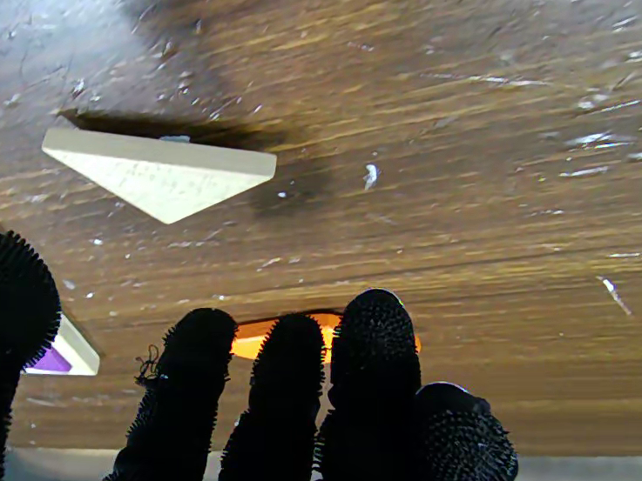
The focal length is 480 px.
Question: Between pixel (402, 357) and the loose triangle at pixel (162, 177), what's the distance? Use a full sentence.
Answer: Going straight from pixel (402, 357) to the loose triangle at pixel (162, 177) covers 87 mm.

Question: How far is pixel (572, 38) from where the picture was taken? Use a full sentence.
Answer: From where the picture was taken, pixel (572, 38) is about 129 mm away.

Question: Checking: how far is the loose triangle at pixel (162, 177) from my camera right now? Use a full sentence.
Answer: In this image, the depth of the loose triangle at pixel (162, 177) is roughly 140 mm.

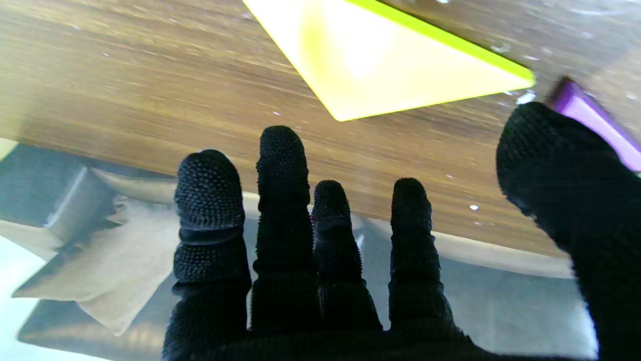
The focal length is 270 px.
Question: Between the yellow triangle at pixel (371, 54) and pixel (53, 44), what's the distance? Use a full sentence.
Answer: Going straight from the yellow triangle at pixel (371, 54) to pixel (53, 44) covers 191 mm.

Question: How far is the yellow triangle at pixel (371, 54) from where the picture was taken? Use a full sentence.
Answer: From where the picture was taken, the yellow triangle at pixel (371, 54) is about 117 mm away.

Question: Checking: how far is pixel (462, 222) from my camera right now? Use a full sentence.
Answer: In this image, the depth of pixel (462, 222) is roughly 325 mm.

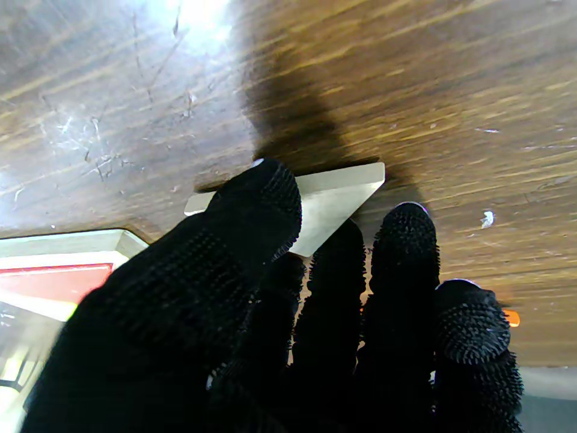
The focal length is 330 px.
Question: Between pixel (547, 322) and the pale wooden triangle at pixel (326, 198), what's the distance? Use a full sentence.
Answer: Going straight from pixel (547, 322) to the pale wooden triangle at pixel (326, 198) covers 200 mm.

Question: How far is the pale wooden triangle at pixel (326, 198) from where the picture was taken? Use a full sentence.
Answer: From where the picture was taken, the pale wooden triangle at pixel (326, 198) is about 107 mm away.

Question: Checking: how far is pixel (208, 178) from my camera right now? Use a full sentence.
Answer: In this image, the depth of pixel (208, 178) is roughly 116 mm.

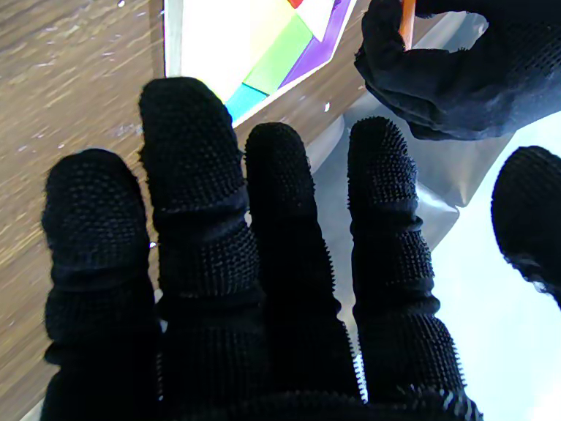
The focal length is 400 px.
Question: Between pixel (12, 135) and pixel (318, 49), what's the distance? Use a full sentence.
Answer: Going straight from pixel (12, 135) to pixel (318, 49) covers 213 mm.

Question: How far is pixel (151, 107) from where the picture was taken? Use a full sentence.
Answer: From where the picture was taken, pixel (151, 107) is about 75 mm away.

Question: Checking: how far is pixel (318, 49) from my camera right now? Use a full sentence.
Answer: In this image, the depth of pixel (318, 49) is roughly 291 mm.

